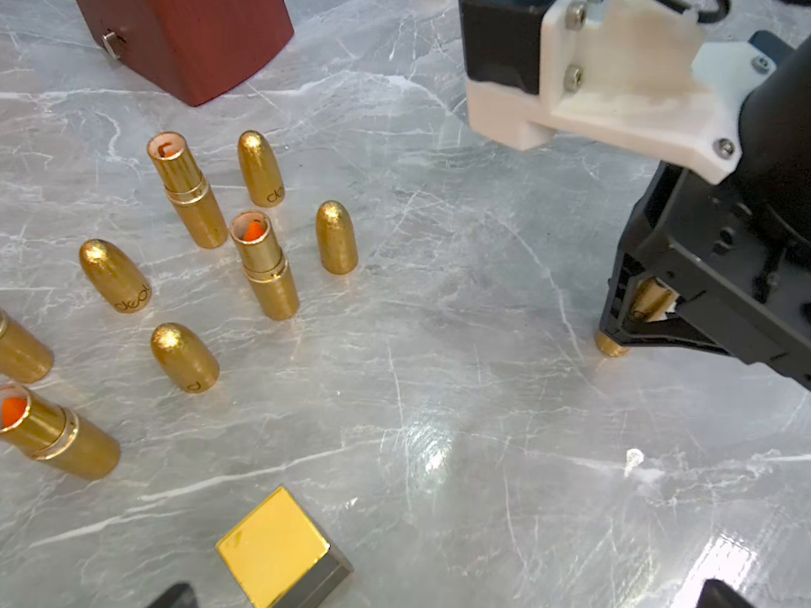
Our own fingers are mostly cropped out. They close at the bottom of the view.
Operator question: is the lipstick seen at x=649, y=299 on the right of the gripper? yes
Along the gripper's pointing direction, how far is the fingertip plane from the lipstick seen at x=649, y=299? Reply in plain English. The axial distance from the jaws to the lipstick seen at x=649, y=299 is 5.0 in.
